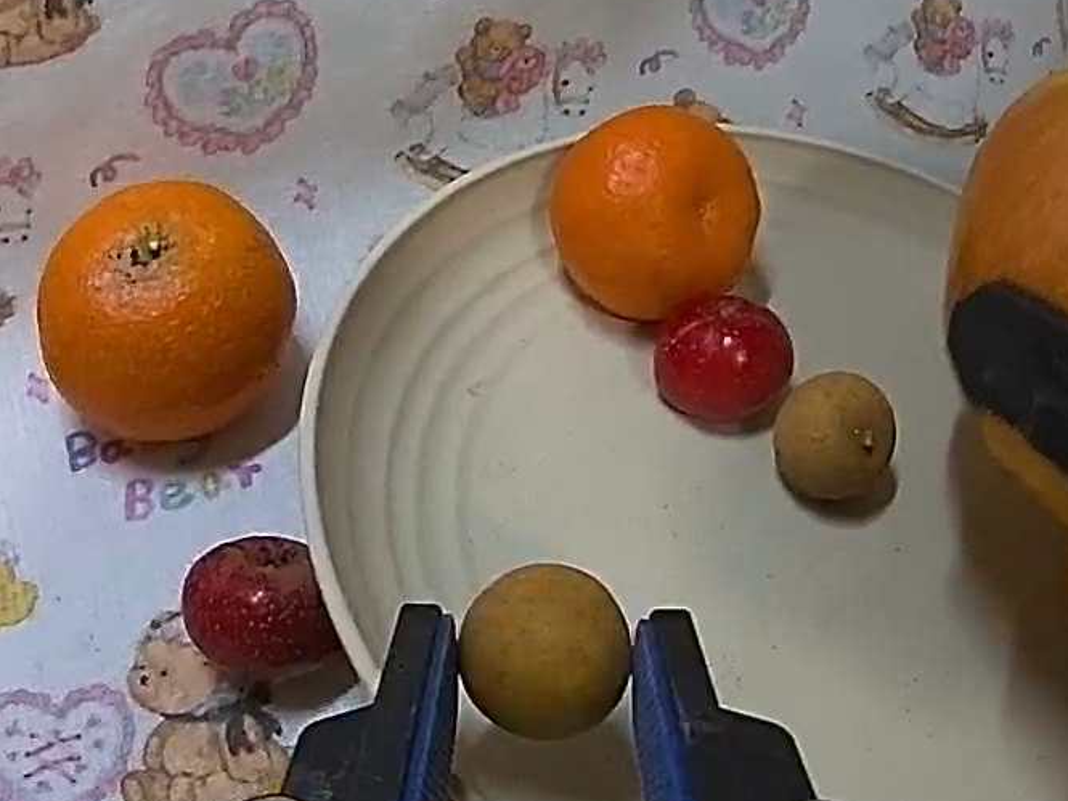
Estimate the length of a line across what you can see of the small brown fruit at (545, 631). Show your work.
Real size ~ 2.2 cm
Opposite edges: (545, 564), (545, 740)
Size in the image = 740 - 564 = 176 px
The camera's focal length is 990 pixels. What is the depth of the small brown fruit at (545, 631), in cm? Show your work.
Depth = focal length * real size / size in the image = 990 * 2.2 / 176 = 12.4 cm
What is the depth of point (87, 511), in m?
0.17
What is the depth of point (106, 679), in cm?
15.1
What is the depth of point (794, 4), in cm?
23.9
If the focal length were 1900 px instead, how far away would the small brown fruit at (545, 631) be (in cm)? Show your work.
Depth = focal length * real size / size in the image = 1900 * 2.2 / 176 = 23.8 cm
